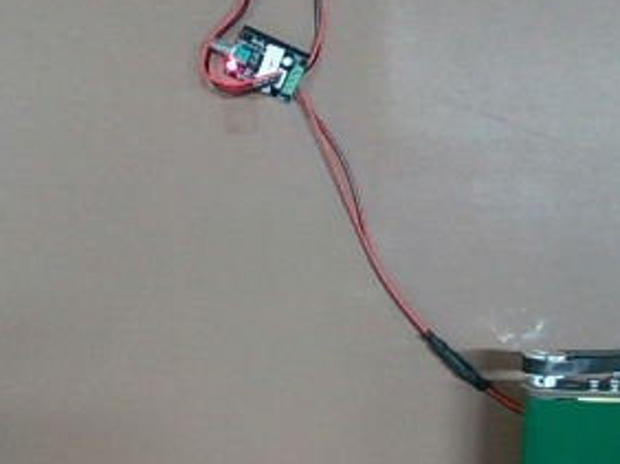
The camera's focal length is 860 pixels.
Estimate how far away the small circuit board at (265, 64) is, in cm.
57.7
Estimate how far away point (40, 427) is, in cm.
60.1
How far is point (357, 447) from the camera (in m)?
0.613
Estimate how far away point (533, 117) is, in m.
0.589
